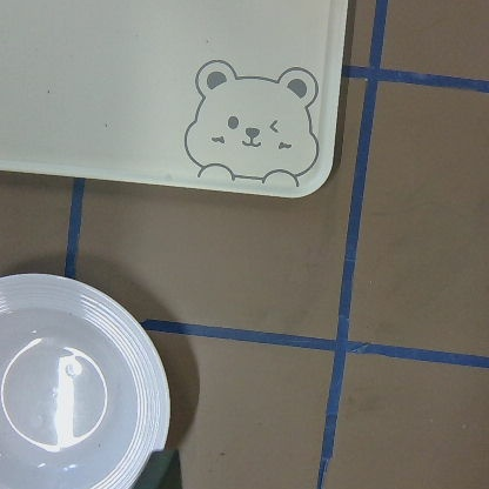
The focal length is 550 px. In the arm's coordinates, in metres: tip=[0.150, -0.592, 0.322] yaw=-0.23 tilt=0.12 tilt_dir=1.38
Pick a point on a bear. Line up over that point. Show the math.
Bear: pixel (249, 132)
Going straight down, the gripper lands at: (320, 329)
Offset right in the picture: about -0.058 m
Offset up in the picture: about 0.174 m
Picture right, in the arm's axes = (cos(yaw), sin(yaw)) = (cos(-0.23), sin(-0.23)) = (0.974, -0.228)
Picture up, in the arm's axes = (-sin(yaw), cos(yaw)) = (0.228, 0.974)
Move = offset right * picture right + offset up * picture up = -0.058 * (0.974, -0.228) + 0.174 * (0.228, 0.974) = (-0.017, 0.183) m
Target = tip + move = (0.150, -0.592) + (-0.017, 0.183) = (0.133, -0.409) m
Length of the move = sqrt((-0.017)^2 + 0.183^2) = 0.184 m
Lined up to begin with (within 0.02 m)? 0.184 >= 0.02, so no
